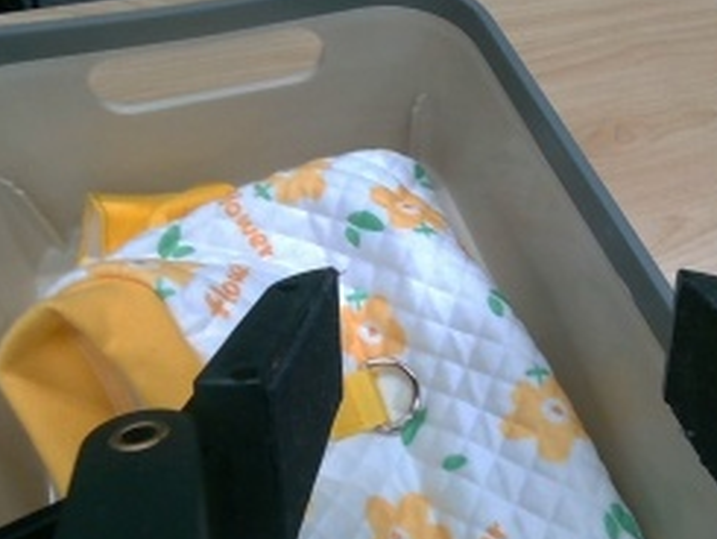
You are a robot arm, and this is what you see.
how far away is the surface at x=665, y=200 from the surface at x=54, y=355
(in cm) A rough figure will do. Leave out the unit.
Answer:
26
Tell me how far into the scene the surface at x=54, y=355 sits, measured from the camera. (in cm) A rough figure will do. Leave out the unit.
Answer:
19
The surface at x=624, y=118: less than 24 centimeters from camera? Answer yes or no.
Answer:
No
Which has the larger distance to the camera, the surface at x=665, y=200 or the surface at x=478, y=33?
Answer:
surface at x=665, y=200
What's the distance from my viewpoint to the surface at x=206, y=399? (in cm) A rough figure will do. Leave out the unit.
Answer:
7
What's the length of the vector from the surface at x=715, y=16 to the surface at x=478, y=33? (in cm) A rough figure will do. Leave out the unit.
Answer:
24
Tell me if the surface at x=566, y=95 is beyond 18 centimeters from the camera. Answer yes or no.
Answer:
Yes
